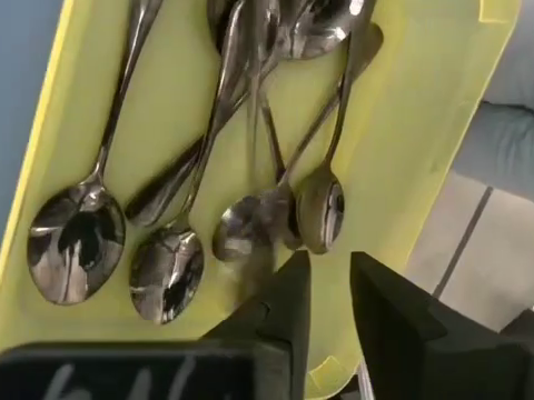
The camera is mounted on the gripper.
Give the depth of the dark blackish spoons at [164, 238] relative to the camera. Give it in centimetres. Just the number.
19.5
Can you see if the dark blackish spoons at [164, 238] is left of the fingertips?
yes
